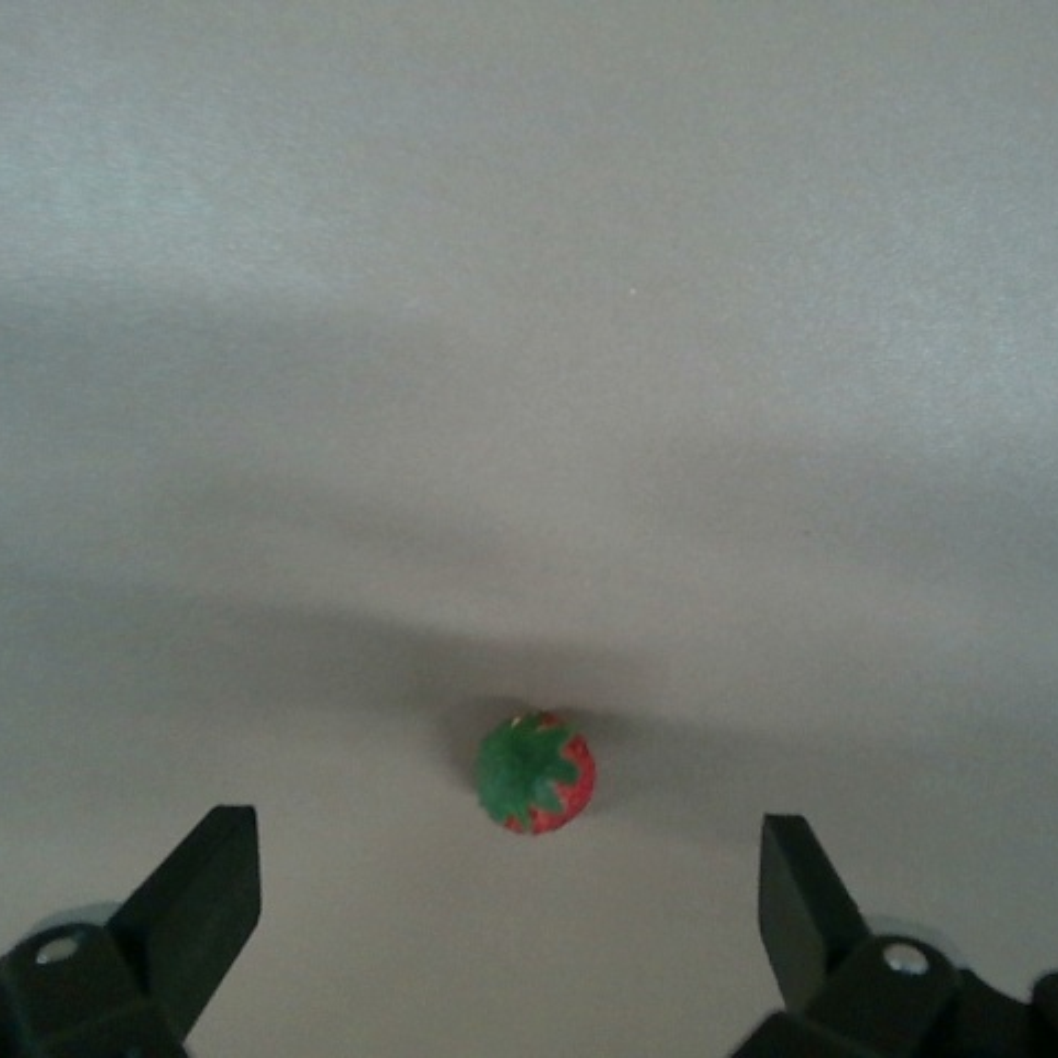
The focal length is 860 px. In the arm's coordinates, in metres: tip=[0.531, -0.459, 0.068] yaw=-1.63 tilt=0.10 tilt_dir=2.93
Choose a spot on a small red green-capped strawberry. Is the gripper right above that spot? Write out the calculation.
Small red green-capped strawberry: pixel (536, 770)
Going straight down, the gripper lands at: (526, 746)
Error right in the image ≈ 0.002 m
Error up in the image ≈ -0.005 m
Image right, in the arm's axes = (cos(yaw), sin(yaw)) = (cos(-1.63), sin(-1.63)) = (-0.059, -0.998)
Image up, in the arm's axes = (-sin(yaw), cos(yaw)) = (0.998, -0.059)
Move = error right × image right + error up × image up = 0.002 × (-0.059, -0.998) + (-0.005) × (0.998, -0.059) = (-0.005, -0.002) m
Target = tip + move = (0.531, -0.459) + (-0.005, -0.002) = (0.526, -0.461) m
Distance to move = √((-0.005)² + (-0.002)²) = 0.005 m
Lined up (within 0.02 m)? 0.005 < 0.02, so yes
